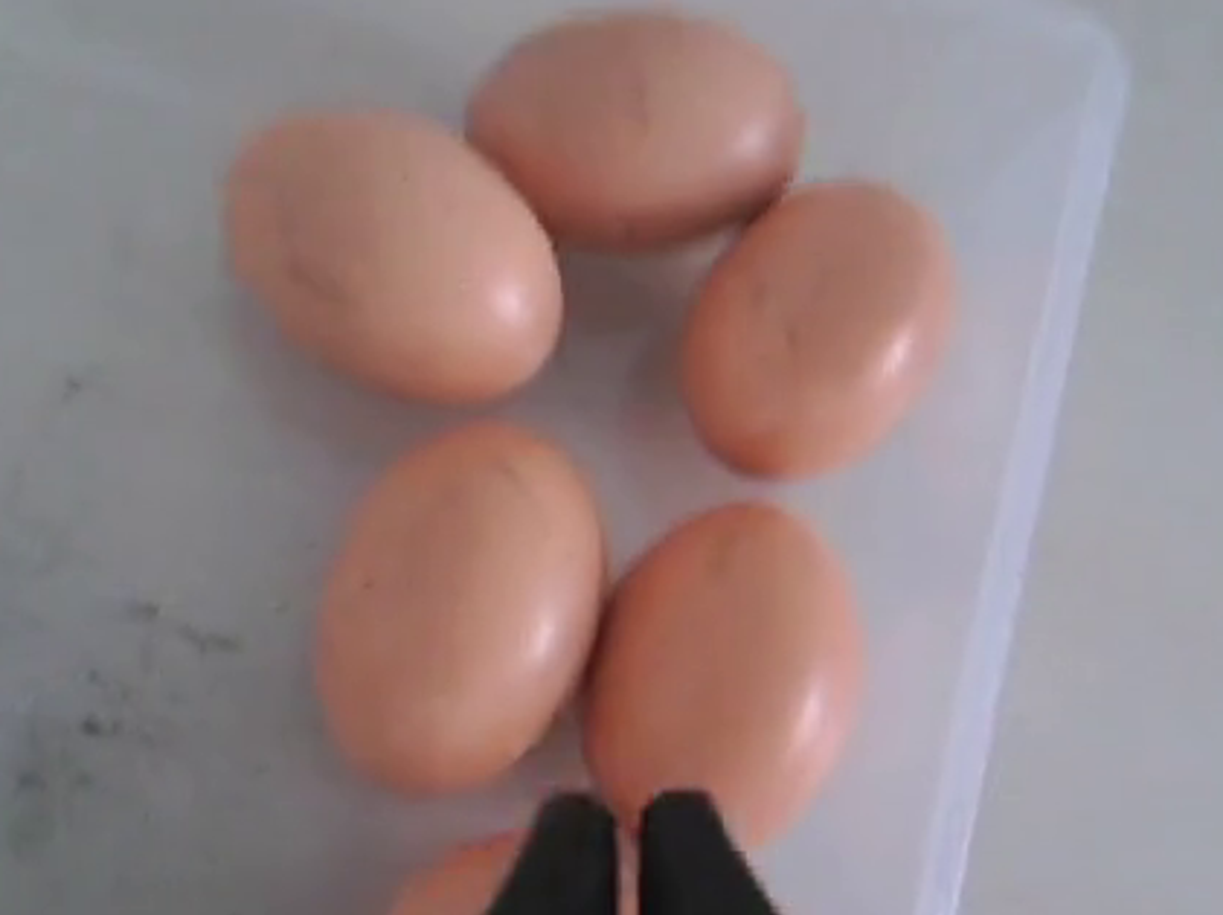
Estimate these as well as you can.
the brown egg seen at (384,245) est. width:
0.053 m
